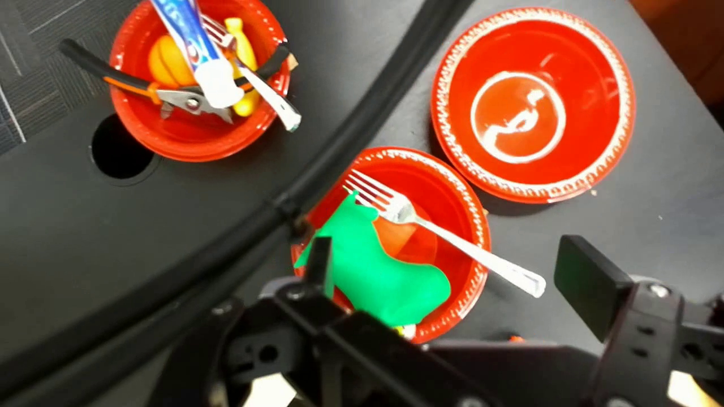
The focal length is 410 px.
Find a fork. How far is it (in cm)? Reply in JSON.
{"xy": [378, 196], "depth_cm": 36.7}
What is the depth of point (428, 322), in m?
0.341
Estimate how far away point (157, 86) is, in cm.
38.5
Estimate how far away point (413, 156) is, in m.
0.369
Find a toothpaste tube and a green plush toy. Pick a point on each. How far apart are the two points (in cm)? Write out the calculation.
Toothpaste tube: at (210, 81), depth ≈ 35.7 cm
Green plush toy: at (396, 289), depth ≈ 32.6 cm
Difference in the image plane ≈ 23.4 cm
Depth difference = 35.7 − 32.6 = 3.1 cm
Straight-line distance = √(difference in the image plane² + depth difference²) = √(23.4² + 3.1²) = 23.6 cm
